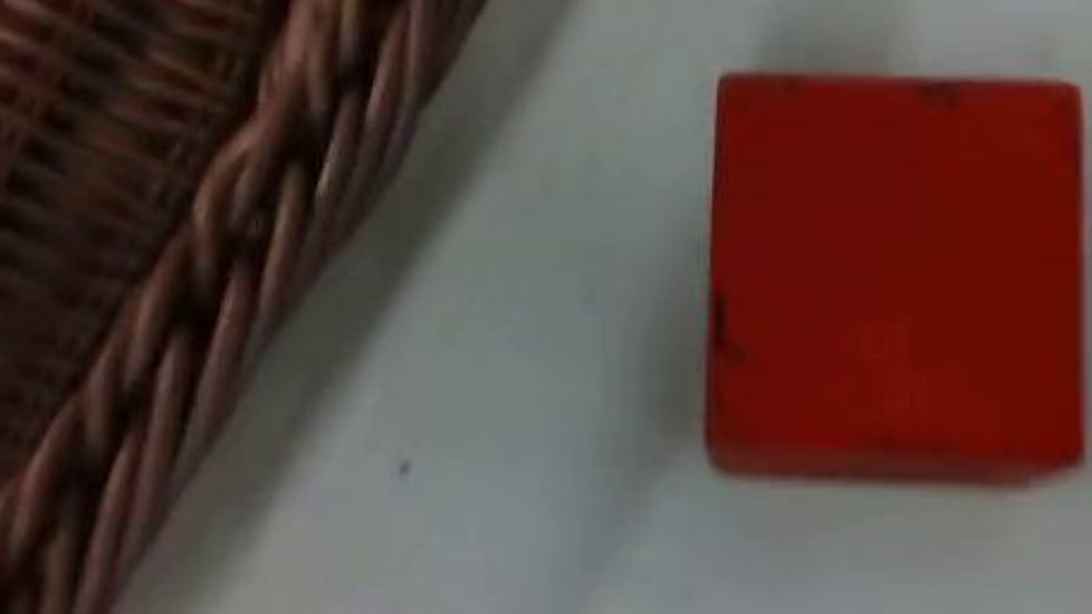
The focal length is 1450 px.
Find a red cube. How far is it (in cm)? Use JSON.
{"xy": [899, 216], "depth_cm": 19.1}
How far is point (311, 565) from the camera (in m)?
0.234
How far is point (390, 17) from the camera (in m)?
0.180
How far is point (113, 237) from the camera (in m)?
0.228
